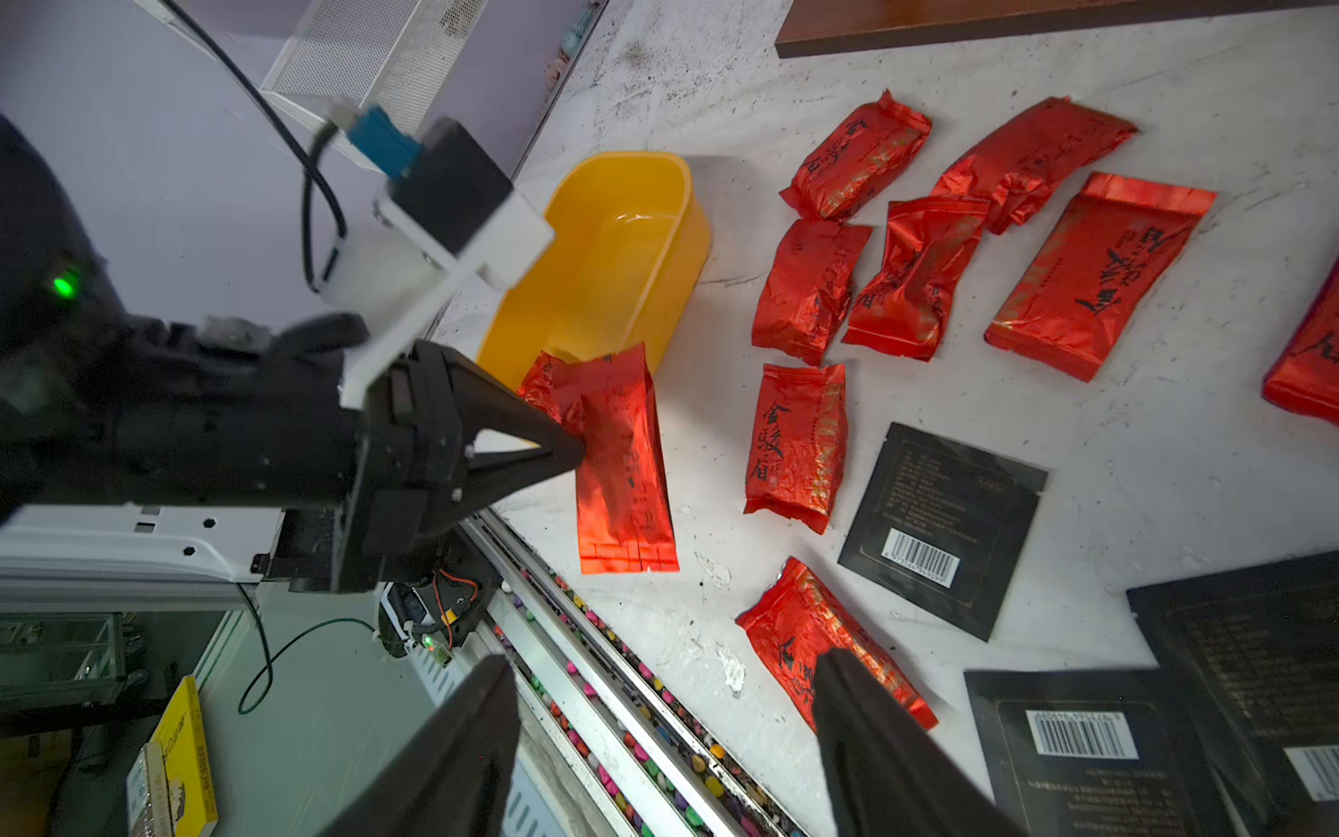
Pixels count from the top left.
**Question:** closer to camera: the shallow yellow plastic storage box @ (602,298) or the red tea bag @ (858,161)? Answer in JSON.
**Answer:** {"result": "red tea bag"}

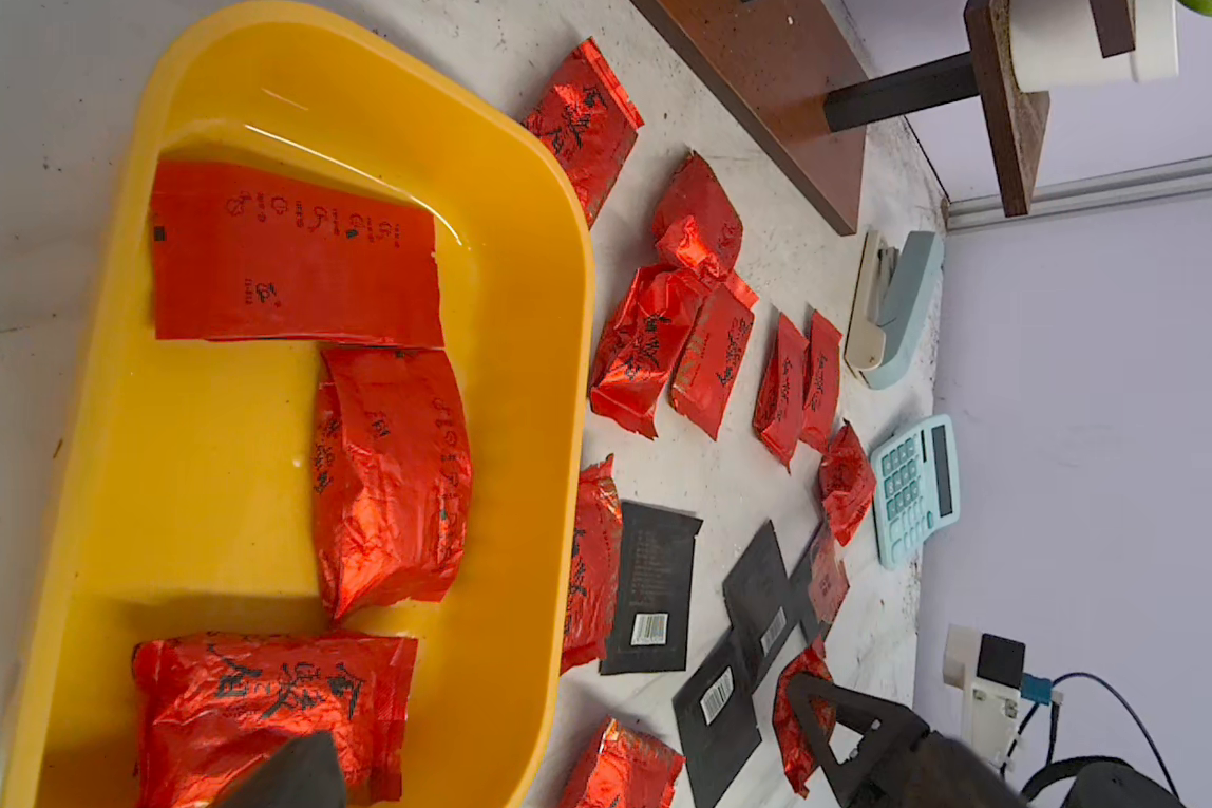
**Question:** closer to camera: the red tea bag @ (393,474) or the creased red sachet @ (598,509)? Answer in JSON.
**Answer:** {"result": "red tea bag"}

